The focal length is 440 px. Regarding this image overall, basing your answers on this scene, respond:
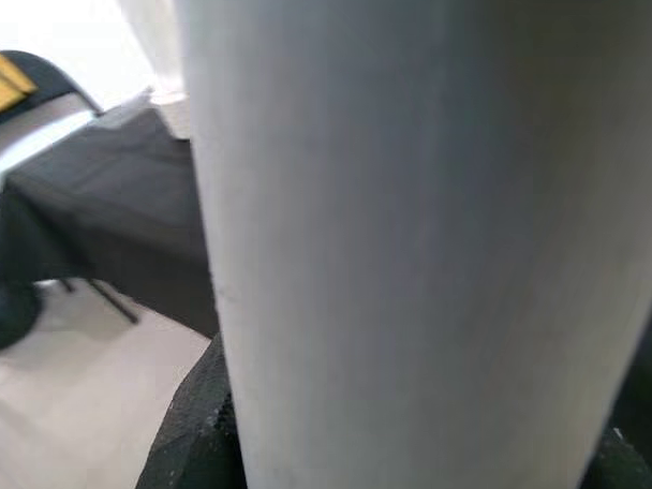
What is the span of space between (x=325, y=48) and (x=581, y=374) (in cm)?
5.0

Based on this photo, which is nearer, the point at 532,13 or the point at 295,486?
the point at 532,13

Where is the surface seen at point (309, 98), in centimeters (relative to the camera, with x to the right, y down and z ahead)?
(-0.2, -1.5, 4.4)

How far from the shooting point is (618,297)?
0.167 ft

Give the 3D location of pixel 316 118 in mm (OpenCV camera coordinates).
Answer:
(-1, -13, 44)

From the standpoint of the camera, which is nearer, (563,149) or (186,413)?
(563,149)

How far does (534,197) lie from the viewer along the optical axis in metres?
0.04

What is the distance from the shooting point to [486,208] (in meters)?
0.04

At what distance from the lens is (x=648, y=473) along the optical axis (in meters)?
0.06

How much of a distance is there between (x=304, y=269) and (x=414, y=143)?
1.9 cm

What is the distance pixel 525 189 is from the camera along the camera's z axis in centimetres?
4.4

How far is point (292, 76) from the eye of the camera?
0.143 feet

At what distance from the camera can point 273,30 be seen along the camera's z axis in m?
0.04

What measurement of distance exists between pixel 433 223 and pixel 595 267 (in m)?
0.02

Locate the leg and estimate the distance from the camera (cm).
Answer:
[413,246], 4.7 cm

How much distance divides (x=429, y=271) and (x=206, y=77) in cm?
3.3

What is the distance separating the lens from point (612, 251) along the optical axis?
0.05 m
